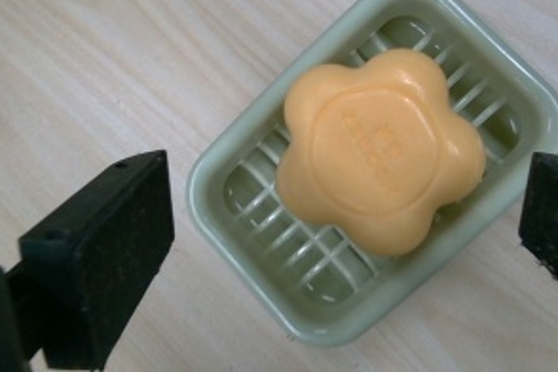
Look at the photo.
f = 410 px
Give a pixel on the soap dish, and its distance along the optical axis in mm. column 230, row 166, 158 mm
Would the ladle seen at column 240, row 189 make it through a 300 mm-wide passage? Not visible
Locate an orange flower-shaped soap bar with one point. column 378, row 148
